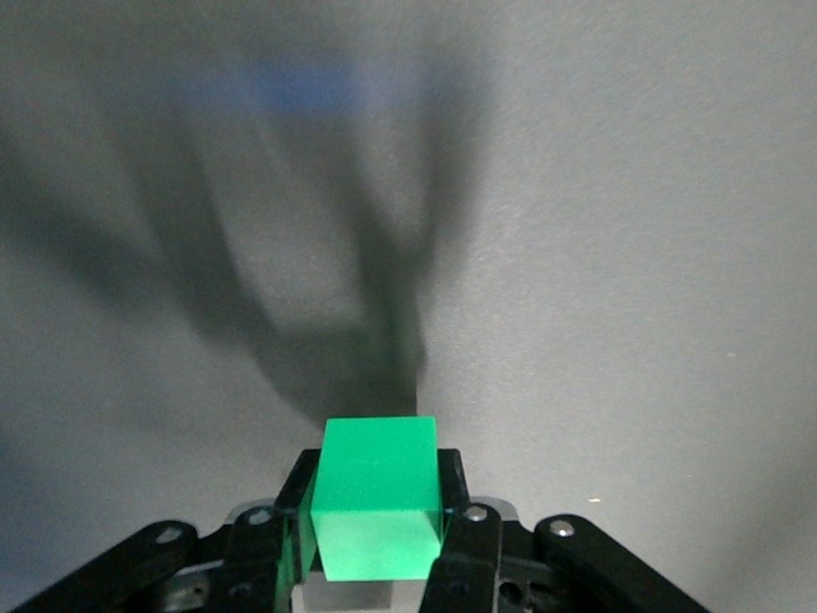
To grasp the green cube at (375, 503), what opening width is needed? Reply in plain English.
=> Probably around 1.3 inches.
